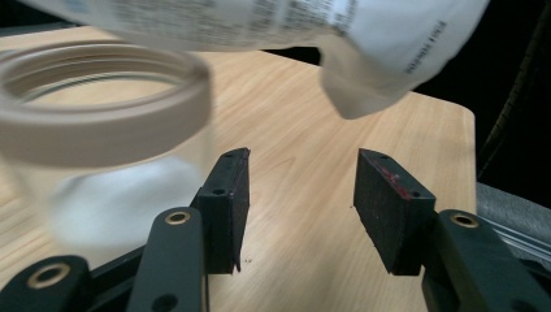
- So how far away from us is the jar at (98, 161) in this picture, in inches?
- 3in
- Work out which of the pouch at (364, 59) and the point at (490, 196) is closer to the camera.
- the pouch at (364, 59)
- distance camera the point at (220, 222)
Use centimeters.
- 7cm
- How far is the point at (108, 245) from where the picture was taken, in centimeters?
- 15cm
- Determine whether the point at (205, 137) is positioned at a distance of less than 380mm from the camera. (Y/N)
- Y
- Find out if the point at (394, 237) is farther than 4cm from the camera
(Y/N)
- Y
